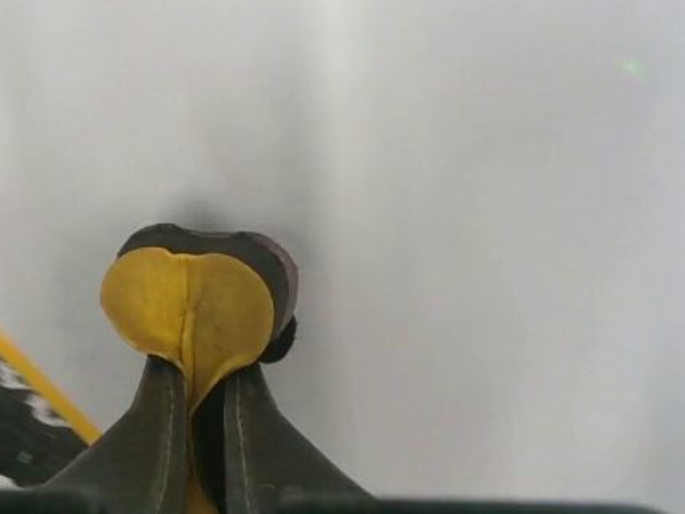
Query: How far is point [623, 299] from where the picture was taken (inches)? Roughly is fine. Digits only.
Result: 7
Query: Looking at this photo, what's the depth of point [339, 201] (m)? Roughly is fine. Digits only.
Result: 0.18
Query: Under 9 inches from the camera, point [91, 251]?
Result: yes
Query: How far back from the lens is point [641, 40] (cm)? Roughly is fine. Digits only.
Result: 18
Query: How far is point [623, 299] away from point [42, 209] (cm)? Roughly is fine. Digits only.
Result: 15
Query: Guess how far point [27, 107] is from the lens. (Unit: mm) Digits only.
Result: 164
